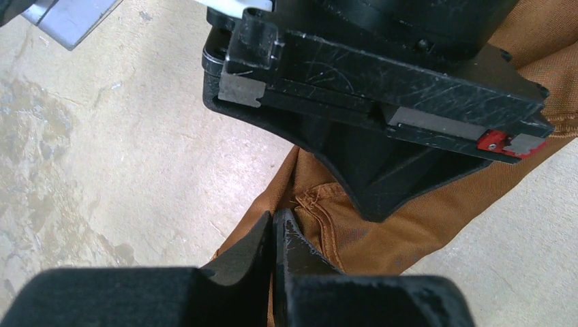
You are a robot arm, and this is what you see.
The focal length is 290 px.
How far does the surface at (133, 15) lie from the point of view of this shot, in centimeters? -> 20.0 cm
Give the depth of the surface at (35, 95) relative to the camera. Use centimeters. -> 23.0 cm
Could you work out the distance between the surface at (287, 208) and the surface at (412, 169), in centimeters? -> 6.0 cm
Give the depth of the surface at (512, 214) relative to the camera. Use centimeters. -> 15.9 cm
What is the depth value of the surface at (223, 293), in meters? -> 0.043 m
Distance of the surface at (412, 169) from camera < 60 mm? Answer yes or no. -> no
